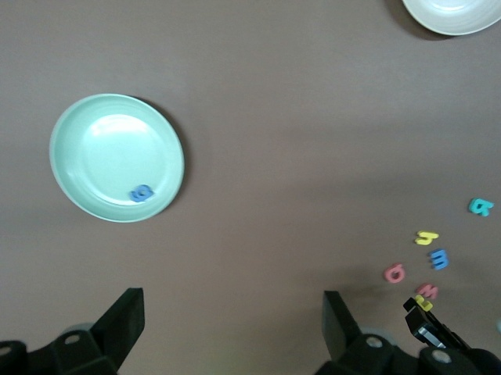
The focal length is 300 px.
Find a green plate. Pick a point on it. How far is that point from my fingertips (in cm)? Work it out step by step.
Where the fingertips would meet: at (233, 305), depth ≈ 16.4 cm
Green plate: at (117, 160), depth ≈ 48.3 cm
Forward = object depth - fingertip depth = 48.3 - 16.4 = 31.9 cm
Right of the fingertips ≈ -20.5 cm
Down from the fingertips ≈ -11.1 cm
Distance = sqrt(forward^2 + right^2 + down^2) = sqrt(31.9^2 + (-20.5)^2 + (-11.1)^2) = 39.5 cm
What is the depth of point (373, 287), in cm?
56.7
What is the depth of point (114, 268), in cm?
53.7
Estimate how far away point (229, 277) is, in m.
0.55
